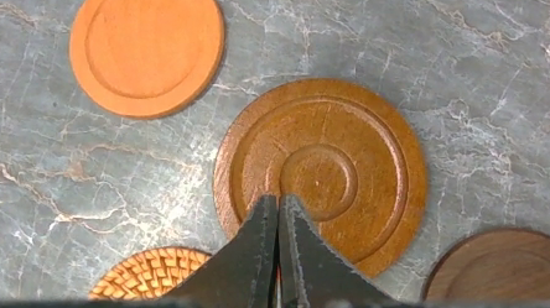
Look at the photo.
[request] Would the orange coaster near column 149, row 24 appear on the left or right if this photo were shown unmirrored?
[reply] left
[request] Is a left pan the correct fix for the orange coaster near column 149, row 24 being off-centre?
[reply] yes
